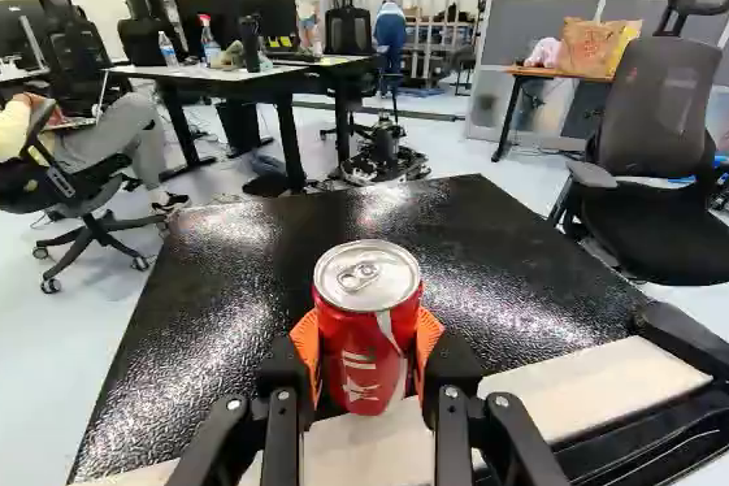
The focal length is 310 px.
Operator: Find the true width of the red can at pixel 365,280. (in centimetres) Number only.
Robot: 4.8
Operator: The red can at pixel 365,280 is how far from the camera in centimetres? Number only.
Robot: 15.4
